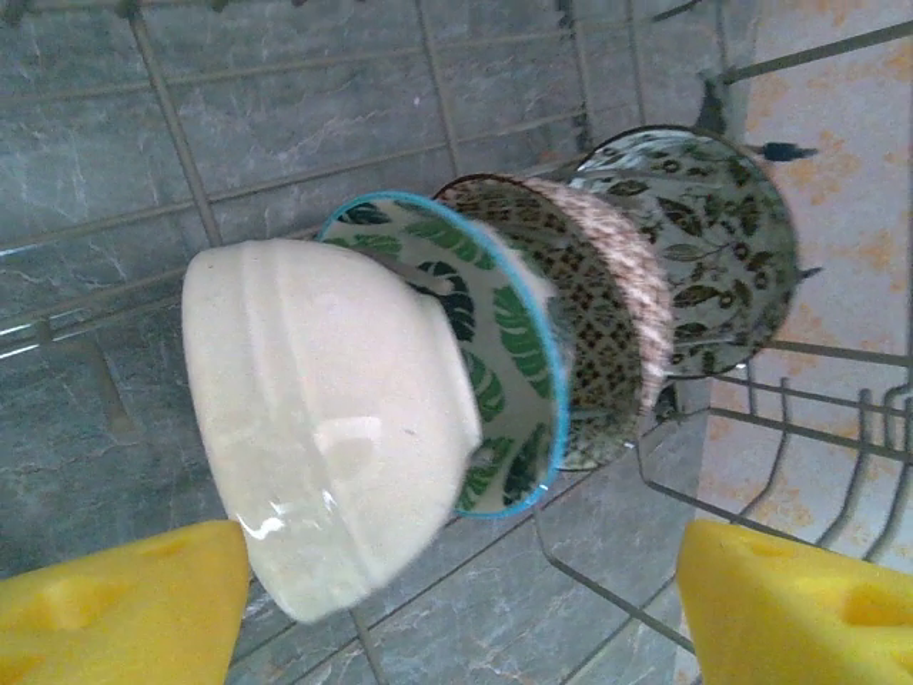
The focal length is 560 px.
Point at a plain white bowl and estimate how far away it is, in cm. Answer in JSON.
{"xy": [334, 403], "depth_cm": 12.8}
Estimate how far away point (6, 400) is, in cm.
19.6
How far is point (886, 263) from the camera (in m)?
0.413
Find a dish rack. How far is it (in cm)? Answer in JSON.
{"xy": [49, 327], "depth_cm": 20.0}
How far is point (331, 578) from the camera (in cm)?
13.6
